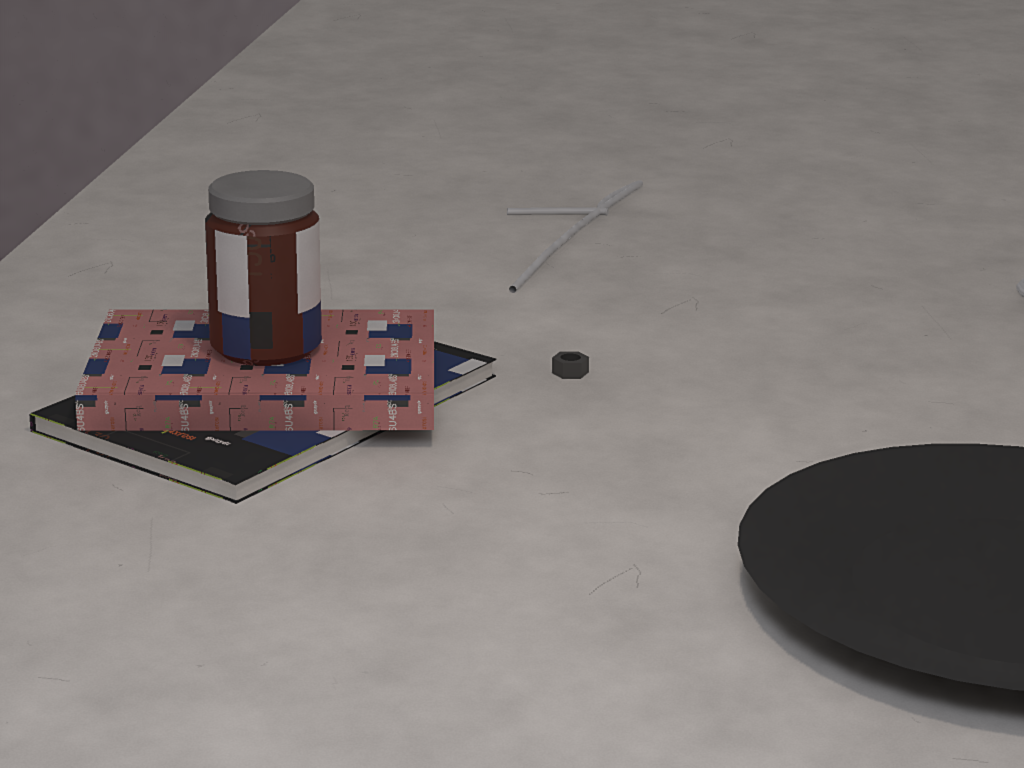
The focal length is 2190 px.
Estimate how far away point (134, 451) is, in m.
1.169
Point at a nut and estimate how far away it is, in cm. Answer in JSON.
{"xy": [570, 365], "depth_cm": 129.3}
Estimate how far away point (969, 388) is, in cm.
129.1
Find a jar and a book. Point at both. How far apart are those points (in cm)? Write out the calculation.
Jar: pixel (263, 267), depth ≈ 119.1 cm
Book: pixel (223, 393), depth ≈ 118.2 cm
Offset in the image plane ≈ 7.1 cm
Depth offset = 119.1 - 118.2 = 0.9 cm
Distance = sqrt(offset in the image plane^2 + depth offset^2) = sqrt(7.1^2 + 0.9^2) = 7.2 cm
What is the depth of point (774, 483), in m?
1.162
